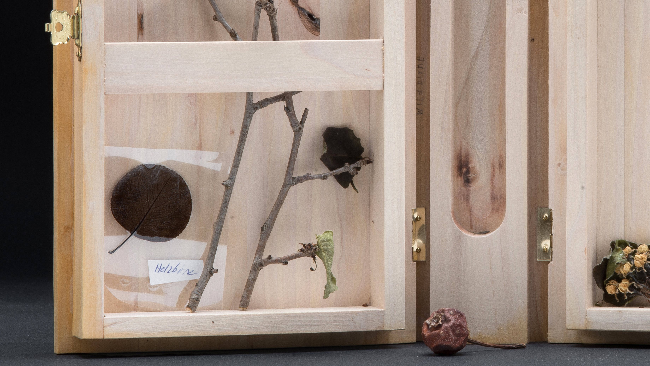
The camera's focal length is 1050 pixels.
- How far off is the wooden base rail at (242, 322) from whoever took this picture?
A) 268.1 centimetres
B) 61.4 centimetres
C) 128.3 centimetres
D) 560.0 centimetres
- B
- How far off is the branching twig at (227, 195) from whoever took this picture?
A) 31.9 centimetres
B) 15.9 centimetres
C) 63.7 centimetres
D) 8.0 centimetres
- C
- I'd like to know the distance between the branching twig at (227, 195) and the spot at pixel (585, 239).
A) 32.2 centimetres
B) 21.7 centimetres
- B
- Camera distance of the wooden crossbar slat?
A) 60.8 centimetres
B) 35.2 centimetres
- A
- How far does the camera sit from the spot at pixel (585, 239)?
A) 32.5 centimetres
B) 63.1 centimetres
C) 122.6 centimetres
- B
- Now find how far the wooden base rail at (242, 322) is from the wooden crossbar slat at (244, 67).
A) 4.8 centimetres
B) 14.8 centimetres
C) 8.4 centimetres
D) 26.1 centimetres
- B
